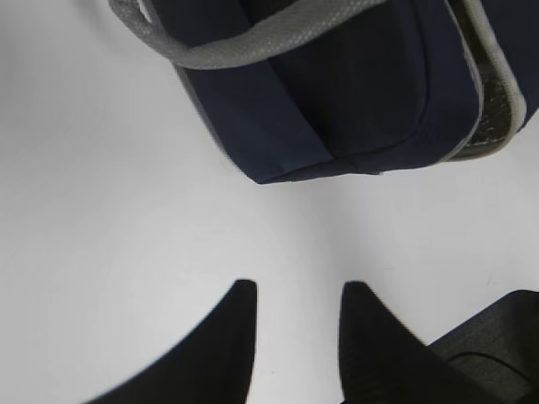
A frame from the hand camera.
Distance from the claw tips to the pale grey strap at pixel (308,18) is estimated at 10 centimetres.
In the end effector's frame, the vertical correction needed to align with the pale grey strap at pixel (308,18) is 8 centimetres up.
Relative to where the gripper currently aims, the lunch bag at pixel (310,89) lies 0 centimetres right and 5 centimetres up.
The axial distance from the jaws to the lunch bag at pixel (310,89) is 11 centimetres.
